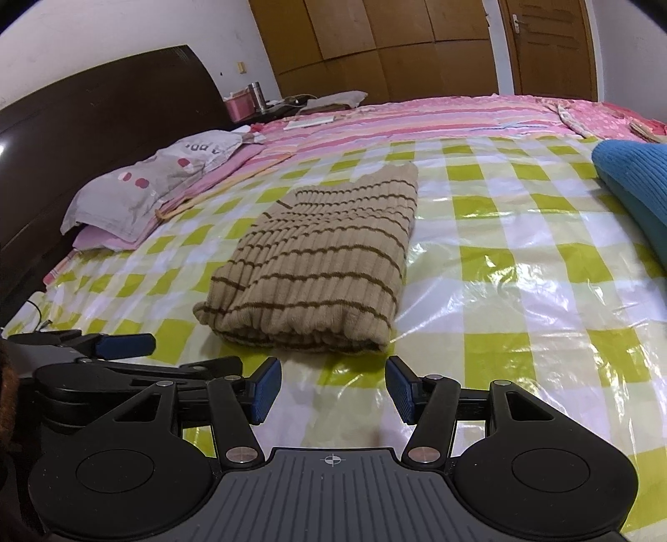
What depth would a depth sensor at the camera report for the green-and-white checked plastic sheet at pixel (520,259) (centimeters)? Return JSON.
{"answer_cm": 27.3}

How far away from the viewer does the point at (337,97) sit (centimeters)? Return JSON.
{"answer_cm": 148.6}

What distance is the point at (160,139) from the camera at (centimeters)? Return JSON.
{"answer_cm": 104.7}

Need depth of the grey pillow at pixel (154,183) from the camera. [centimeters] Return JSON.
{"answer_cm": 66.5}

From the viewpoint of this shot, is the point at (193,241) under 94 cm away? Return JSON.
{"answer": true}

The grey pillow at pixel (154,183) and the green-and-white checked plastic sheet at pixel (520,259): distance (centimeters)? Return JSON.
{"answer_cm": 79.0}

